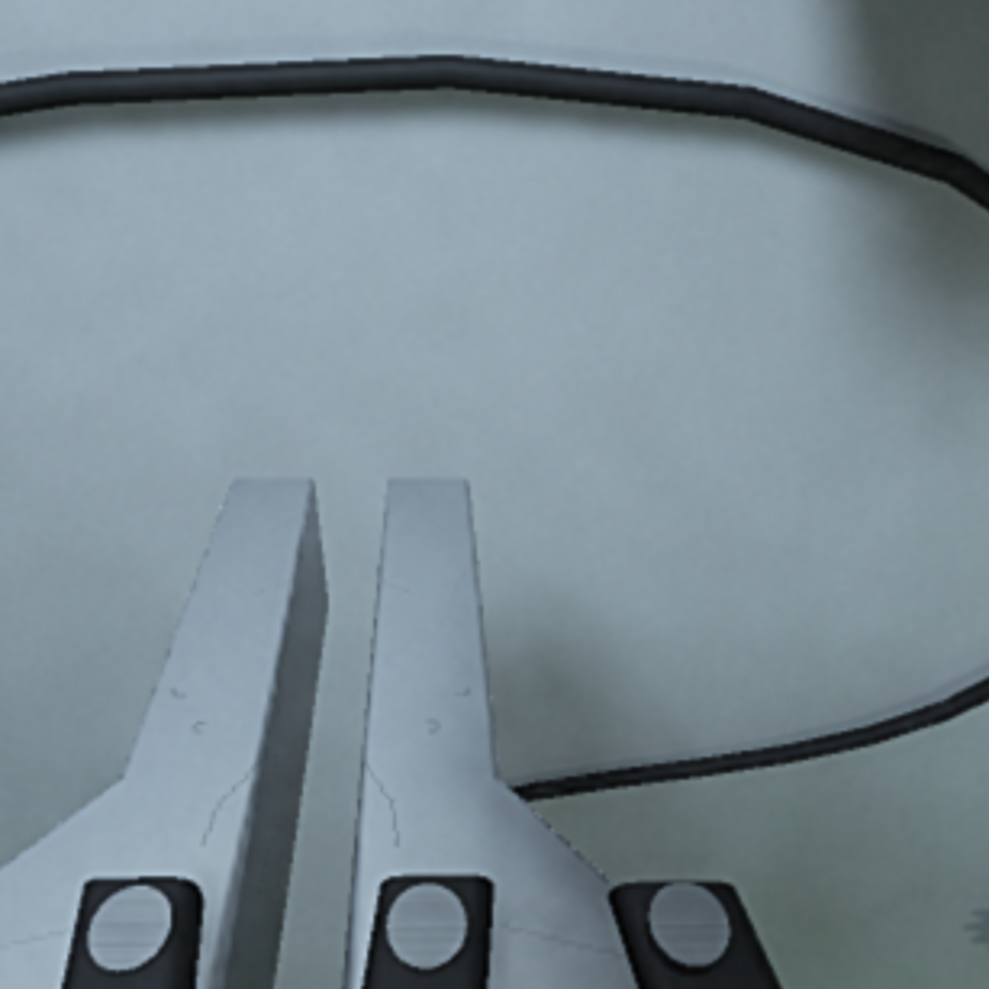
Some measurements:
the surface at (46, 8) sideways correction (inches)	left 1.3
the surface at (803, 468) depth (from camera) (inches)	5.6
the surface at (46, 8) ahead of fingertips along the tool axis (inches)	1.6
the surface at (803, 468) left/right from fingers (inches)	right 2.4
